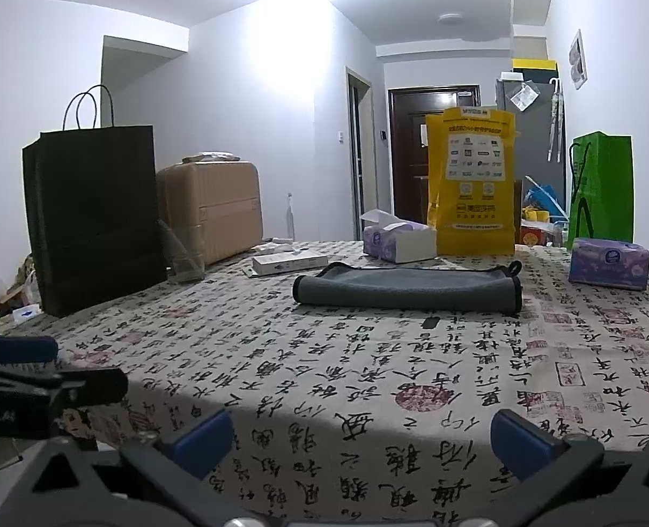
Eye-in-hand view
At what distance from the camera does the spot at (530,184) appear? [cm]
280.2 centimeters
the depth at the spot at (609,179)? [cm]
61.7 centimeters
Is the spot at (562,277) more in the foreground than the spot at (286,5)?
yes
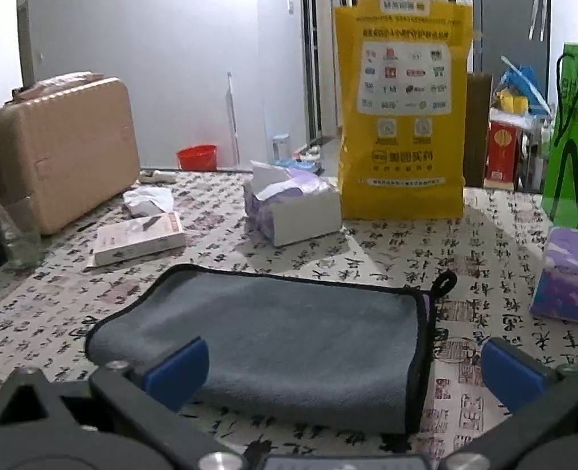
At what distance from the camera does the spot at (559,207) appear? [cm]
51.8 centimeters
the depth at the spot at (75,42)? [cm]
332.9 centimeters
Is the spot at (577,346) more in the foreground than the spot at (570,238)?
yes
